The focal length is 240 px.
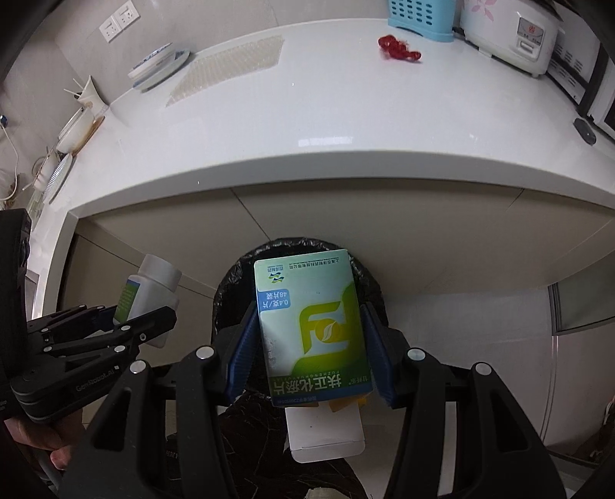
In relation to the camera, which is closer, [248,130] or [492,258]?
[248,130]

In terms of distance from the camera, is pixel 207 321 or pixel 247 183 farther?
pixel 207 321

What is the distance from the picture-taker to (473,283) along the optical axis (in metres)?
0.647

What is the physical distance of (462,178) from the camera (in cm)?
20.0

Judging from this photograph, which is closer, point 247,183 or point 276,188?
point 247,183

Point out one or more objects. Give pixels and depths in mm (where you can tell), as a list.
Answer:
- blue basket [421,15]
- textured mat [230,65]: 329 mm
- red wrapper [398,47]
- rice cooker [511,35]
- bottle [152,291]: 144 mm

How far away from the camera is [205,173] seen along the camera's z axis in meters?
0.225

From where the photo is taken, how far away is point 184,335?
2.398ft

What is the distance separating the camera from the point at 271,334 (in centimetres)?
10.3

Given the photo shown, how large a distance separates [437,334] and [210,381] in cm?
100.2

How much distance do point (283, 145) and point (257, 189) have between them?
3.56 inches

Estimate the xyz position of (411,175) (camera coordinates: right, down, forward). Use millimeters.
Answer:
(95, -73, 210)

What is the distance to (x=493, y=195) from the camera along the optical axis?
23.7 centimetres

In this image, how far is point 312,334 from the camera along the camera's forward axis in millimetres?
103

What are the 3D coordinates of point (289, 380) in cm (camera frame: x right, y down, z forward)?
(-1.1, 5.9, 9.6)

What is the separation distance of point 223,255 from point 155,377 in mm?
490

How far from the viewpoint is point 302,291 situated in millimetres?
110

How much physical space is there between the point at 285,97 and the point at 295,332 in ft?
0.852
